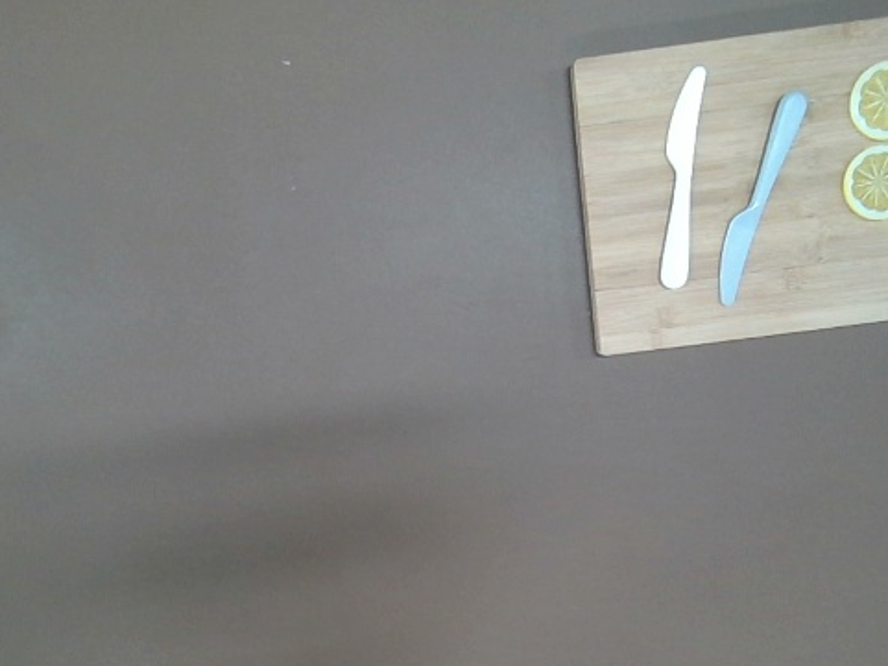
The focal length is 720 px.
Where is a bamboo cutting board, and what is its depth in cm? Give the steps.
Position in the image: (789, 262)
Opposite edges: (774, 32), (812, 328)
Apparent size = √((812 - 774)² + (328 - 32)²) = 298 px
Actual size ≈ 24.0 cm
Distance from the camera = focal length · actual size / apparent size = 720 · 24.0 / 298 = 58.0 cm
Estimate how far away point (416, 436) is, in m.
0.63
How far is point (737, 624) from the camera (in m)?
0.66
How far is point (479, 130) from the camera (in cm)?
58.7
